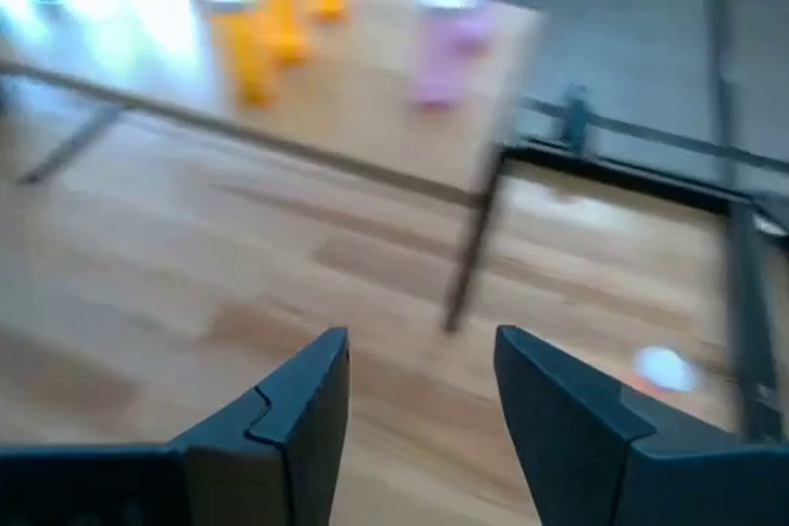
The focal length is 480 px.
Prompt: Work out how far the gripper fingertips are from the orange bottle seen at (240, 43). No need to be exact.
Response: ~8 in

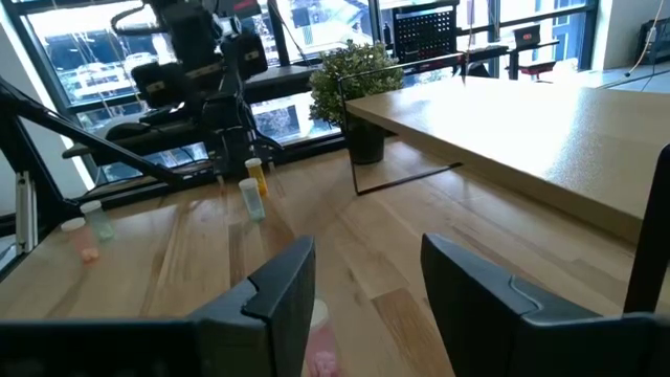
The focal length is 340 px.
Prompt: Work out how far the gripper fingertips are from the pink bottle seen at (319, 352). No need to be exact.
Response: ~8 in

